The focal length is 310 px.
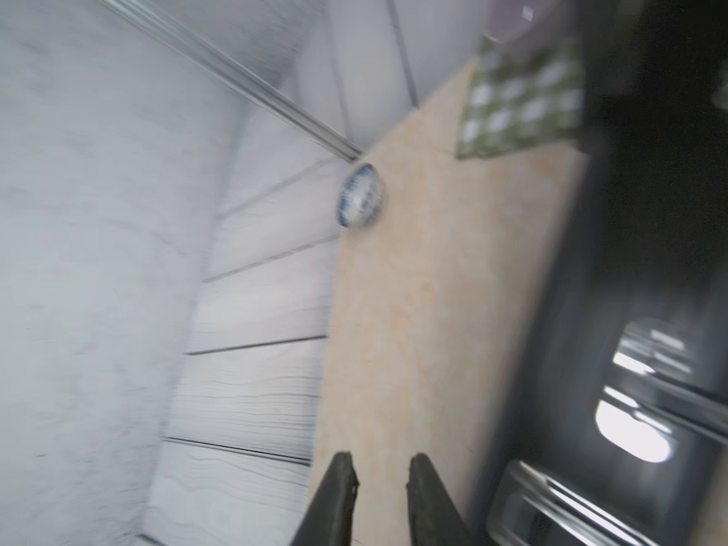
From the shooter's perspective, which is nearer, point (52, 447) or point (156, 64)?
point (52, 447)

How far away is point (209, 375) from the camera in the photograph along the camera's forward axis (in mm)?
525

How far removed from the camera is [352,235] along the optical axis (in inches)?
24.74

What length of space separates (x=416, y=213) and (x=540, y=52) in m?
0.235

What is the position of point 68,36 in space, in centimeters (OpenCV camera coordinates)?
(-46.0, -34.3, 50.9)

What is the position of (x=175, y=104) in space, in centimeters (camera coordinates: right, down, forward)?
(-34.9, -29.1, 59.5)

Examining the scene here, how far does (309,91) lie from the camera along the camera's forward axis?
0.659m

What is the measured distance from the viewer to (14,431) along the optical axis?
0.388 m

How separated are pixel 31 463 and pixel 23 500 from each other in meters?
0.040

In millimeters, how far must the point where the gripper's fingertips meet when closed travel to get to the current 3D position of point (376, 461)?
370

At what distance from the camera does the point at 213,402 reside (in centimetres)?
51.7

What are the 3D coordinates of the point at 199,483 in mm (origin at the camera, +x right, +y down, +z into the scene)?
(-264, 318, 480)

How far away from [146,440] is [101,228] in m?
0.316

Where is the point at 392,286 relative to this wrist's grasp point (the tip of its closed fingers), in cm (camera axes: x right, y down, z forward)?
(4.4, -3.3, 39.5)

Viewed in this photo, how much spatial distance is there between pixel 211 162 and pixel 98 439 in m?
0.469

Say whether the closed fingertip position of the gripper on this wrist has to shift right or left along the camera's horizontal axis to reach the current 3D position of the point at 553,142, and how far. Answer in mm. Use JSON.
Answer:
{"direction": "right", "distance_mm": 210}

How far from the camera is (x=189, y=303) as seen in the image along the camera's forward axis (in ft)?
1.781

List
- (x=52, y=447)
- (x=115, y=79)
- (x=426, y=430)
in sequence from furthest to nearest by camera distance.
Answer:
(x=115, y=79)
(x=52, y=447)
(x=426, y=430)

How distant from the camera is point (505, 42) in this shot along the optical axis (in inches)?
14.39

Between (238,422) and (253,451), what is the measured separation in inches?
2.16

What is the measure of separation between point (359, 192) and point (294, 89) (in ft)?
0.866

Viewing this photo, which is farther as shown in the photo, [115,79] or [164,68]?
[164,68]

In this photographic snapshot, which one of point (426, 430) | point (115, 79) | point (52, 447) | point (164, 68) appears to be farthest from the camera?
point (164, 68)

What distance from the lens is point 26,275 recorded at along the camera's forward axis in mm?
427

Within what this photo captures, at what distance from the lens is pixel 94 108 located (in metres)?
0.514

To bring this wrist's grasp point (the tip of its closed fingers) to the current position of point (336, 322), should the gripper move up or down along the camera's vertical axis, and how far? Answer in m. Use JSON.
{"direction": "down", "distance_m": 0.036}

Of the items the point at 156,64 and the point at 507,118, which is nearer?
the point at 507,118
